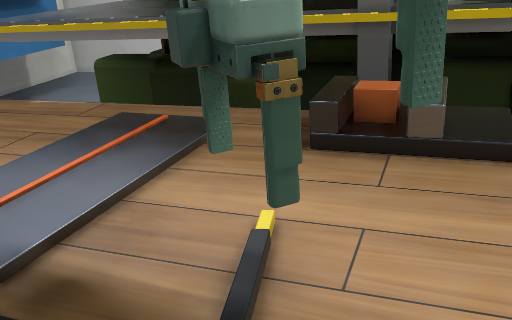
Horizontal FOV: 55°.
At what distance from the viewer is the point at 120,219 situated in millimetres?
530

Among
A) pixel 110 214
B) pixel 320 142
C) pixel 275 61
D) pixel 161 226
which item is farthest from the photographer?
pixel 320 142

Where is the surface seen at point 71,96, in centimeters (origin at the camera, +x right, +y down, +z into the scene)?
(-178.3, -61.4, 475.1)

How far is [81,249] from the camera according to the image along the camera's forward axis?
1.565 ft

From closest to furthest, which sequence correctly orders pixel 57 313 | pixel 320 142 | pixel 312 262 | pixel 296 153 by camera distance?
pixel 296 153
pixel 57 313
pixel 312 262
pixel 320 142

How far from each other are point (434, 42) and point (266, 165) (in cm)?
12.2

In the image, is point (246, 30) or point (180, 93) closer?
point (246, 30)

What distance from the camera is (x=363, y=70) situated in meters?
0.987

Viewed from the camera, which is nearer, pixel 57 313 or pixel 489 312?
pixel 489 312

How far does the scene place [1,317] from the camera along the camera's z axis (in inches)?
15.64

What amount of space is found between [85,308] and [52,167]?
0.314 metres

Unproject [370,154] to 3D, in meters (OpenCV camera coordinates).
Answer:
(0.152, -0.007, 0.654)

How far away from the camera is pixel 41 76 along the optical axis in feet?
17.981

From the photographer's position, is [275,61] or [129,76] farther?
[129,76]

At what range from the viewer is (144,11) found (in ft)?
5.426

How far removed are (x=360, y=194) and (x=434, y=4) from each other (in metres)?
0.328

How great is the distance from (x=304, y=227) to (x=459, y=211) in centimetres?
15.7

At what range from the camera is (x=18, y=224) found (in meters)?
0.505

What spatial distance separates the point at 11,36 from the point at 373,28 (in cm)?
95.9

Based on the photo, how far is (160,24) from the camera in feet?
3.593

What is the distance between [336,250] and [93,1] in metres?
5.760

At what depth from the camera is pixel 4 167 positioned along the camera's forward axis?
666mm

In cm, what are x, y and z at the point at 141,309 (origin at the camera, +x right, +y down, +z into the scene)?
(-9.0, 11.7, 38.5)
